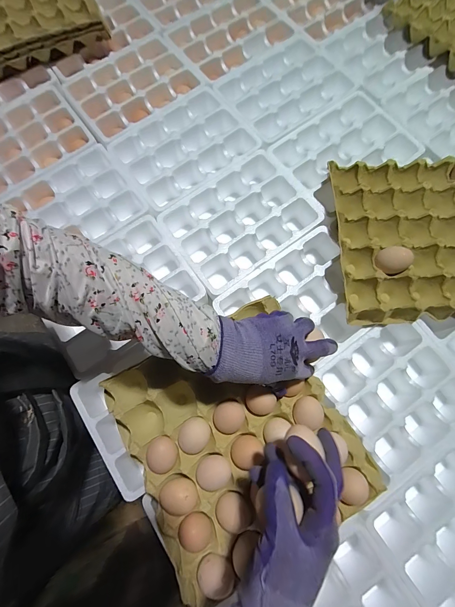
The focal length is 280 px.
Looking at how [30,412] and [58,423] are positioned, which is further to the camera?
[58,423]

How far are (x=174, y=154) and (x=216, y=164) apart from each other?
81mm

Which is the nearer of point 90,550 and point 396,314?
point 396,314

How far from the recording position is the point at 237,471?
14.40 inches

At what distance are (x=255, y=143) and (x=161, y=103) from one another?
0.218m

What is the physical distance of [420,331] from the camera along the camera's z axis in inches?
17.45

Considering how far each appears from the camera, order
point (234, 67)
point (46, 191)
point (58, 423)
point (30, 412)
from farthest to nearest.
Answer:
point (234, 67) > point (46, 191) > point (58, 423) > point (30, 412)

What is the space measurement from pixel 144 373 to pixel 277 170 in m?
0.417

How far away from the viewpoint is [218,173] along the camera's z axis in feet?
1.732

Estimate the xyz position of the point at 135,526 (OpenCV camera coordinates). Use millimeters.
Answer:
(-376, 904, 1156)

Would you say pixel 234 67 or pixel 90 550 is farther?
pixel 90 550

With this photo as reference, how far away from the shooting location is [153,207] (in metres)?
0.513

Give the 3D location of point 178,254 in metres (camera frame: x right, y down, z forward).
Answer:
(-0.084, -0.084, 0.485)

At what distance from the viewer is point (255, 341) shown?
30.8 centimetres

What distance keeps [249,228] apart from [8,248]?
1.169ft

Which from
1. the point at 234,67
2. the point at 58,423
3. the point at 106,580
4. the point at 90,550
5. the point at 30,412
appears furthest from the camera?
the point at 90,550

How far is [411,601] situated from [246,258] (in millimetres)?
548

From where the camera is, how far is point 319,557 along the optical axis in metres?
0.222

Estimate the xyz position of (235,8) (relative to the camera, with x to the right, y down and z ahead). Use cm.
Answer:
(1.8, -62.6, 60.4)

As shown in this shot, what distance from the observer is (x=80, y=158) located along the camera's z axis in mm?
541

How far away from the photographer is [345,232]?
1.555 ft

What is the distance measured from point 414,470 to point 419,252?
323mm

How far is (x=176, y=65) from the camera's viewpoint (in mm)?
586
